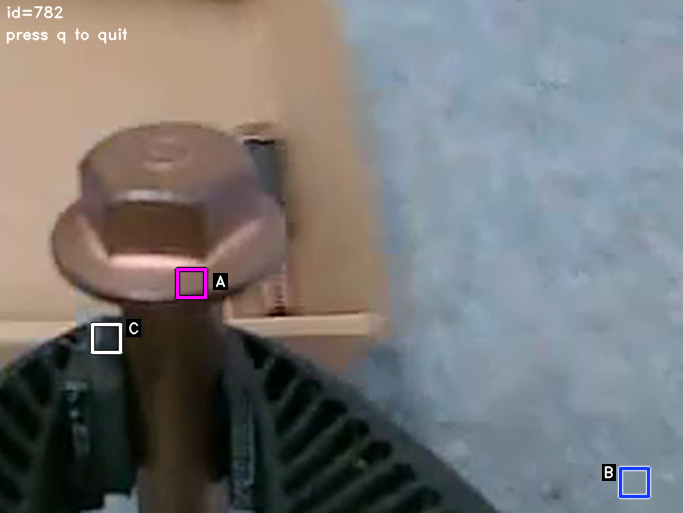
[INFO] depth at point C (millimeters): 125
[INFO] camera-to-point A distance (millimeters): 112
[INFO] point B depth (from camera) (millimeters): 461
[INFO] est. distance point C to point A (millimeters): 18
